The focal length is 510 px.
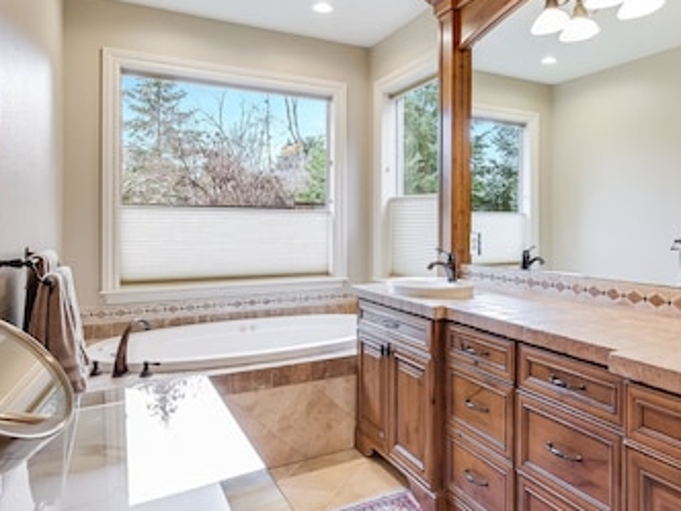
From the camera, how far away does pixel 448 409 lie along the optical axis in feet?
7.11

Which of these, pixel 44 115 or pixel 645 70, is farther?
pixel 44 115

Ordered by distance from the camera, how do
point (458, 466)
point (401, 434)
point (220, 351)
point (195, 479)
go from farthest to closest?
point (220, 351) > point (401, 434) > point (458, 466) > point (195, 479)

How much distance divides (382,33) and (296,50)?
2.15 ft

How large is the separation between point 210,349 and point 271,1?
230 centimetres

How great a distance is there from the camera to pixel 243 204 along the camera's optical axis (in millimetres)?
3972

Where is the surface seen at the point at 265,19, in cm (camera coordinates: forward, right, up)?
(361, -48, 165)

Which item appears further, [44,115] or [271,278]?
[271,278]

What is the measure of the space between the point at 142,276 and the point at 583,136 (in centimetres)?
296

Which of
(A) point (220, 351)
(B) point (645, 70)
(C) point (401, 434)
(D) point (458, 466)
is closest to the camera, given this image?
(B) point (645, 70)

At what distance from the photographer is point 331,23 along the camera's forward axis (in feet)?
11.8

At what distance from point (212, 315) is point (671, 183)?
9.67 ft

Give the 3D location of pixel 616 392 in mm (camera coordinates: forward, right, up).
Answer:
(1331, 772, -381)

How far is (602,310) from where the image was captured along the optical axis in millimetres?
1921

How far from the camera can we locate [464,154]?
2762mm

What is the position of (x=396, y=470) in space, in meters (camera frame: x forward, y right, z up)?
(2.69, 0.32, -1.08)

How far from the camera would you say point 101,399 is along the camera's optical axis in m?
1.93

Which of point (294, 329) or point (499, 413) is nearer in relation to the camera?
point (499, 413)

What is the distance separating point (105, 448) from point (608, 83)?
2081 mm

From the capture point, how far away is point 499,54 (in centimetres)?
250

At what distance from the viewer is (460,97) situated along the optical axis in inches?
108

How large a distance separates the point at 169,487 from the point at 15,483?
311 mm

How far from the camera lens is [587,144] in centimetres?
199
